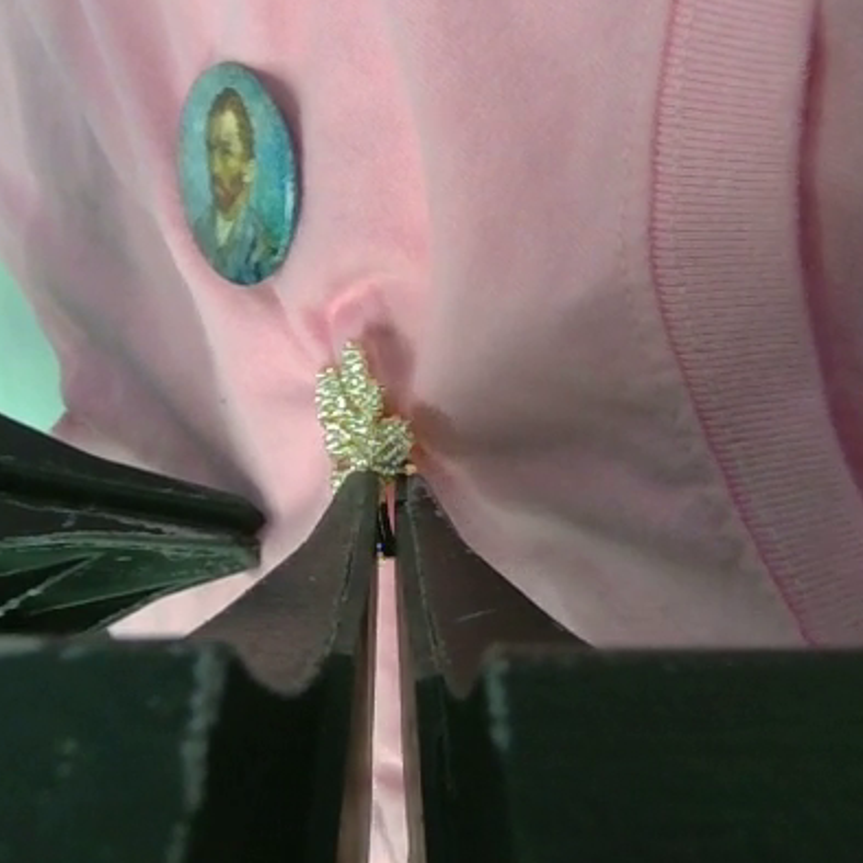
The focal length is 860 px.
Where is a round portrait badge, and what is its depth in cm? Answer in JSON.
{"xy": [237, 143], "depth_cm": 17.1}
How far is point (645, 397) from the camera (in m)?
0.116
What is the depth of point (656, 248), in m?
0.108
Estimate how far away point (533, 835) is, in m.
0.030
